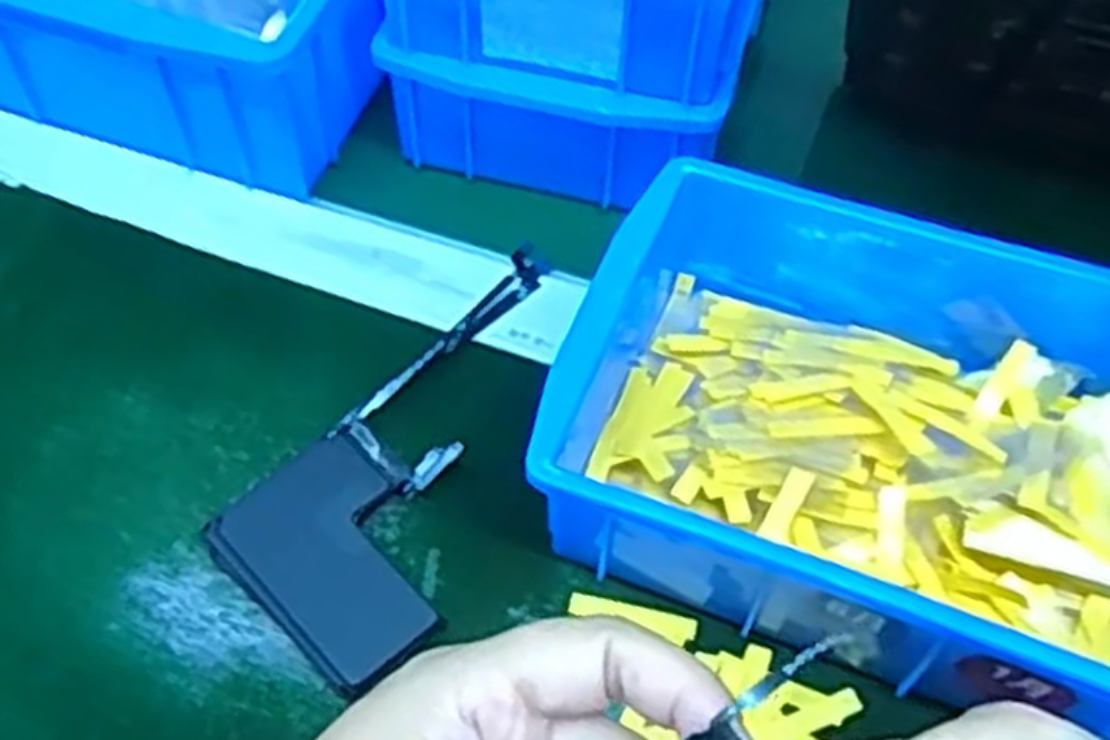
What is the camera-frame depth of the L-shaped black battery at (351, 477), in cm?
39.9
